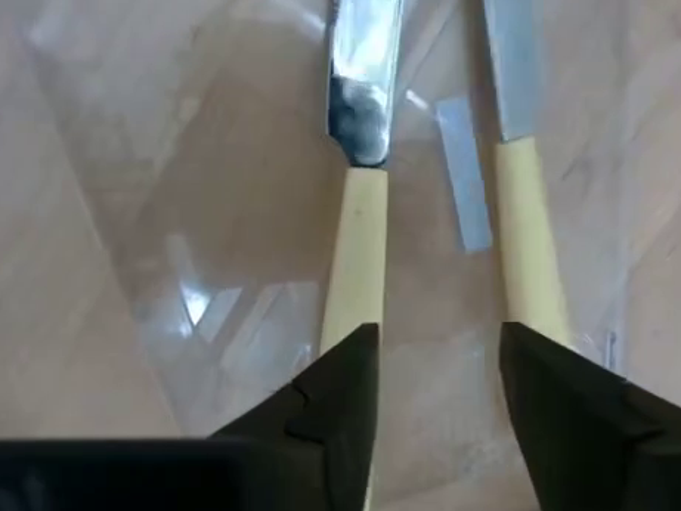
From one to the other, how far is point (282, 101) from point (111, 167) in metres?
0.046

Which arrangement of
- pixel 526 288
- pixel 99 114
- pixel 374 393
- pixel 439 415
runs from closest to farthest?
pixel 374 393
pixel 99 114
pixel 526 288
pixel 439 415

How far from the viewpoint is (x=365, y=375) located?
8.2 centimetres

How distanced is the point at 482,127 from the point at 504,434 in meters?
0.116

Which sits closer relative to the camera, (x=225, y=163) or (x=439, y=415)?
(x=225, y=163)

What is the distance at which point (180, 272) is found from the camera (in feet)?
0.448

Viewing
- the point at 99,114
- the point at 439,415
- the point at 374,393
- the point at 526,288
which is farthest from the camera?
the point at 439,415

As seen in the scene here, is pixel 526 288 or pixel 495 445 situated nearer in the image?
pixel 526 288

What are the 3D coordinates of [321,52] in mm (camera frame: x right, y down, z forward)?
(-5, -52, 125)

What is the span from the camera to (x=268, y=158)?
0.132 meters

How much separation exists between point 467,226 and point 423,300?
0.027m

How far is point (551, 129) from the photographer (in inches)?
5.53

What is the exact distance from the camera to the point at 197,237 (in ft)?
0.441

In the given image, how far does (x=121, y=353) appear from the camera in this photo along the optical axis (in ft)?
0.458

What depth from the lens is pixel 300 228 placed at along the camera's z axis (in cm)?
13.9

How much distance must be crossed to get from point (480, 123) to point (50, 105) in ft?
0.357

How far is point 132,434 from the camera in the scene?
14.9 cm

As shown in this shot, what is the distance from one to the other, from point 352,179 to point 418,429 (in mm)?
93

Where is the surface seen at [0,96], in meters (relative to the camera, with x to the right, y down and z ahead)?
(-0.077, -0.036, 0.118)

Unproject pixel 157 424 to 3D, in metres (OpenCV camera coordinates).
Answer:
(-0.054, 0.050, 0.148)

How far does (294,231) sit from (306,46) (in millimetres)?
49

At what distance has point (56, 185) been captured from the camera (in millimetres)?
125
